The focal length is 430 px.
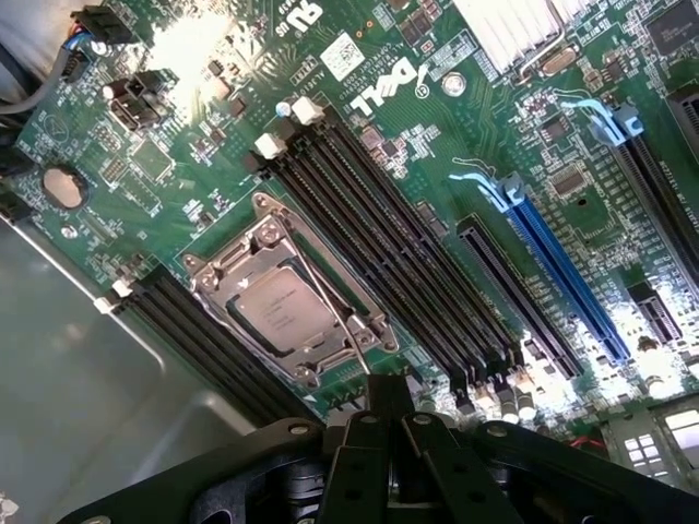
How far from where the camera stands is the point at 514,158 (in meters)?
0.16

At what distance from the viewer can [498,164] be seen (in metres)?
0.16

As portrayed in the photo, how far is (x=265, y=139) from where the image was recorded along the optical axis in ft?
0.52

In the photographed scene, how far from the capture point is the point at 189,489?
0.263 ft

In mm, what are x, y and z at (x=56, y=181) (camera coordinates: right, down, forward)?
(-141, -41, 204)

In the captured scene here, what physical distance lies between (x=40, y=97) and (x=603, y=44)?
0.20 m

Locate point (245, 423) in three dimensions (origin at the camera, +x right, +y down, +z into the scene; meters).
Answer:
(-0.067, 0.100, 0.275)

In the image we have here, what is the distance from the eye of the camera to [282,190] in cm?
18.7

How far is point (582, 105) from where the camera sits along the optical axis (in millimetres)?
132

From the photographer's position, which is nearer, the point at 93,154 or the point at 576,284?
the point at 576,284

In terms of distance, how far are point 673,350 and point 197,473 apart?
0.653ft

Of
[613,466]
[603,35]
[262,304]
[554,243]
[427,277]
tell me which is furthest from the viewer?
[262,304]

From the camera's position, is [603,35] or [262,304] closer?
[603,35]

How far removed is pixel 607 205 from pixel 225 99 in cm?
15.5

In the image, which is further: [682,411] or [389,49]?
[682,411]

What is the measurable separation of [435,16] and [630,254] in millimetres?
117

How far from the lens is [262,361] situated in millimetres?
246

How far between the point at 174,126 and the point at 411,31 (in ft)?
0.34

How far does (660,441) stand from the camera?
189 millimetres

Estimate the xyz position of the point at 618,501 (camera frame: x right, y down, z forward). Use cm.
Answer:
(4.7, 4.1, 7.5)

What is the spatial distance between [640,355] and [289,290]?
0.16 metres

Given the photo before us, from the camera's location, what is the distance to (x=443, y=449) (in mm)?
92

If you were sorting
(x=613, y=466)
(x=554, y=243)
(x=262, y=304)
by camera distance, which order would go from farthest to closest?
(x=262, y=304) > (x=554, y=243) > (x=613, y=466)
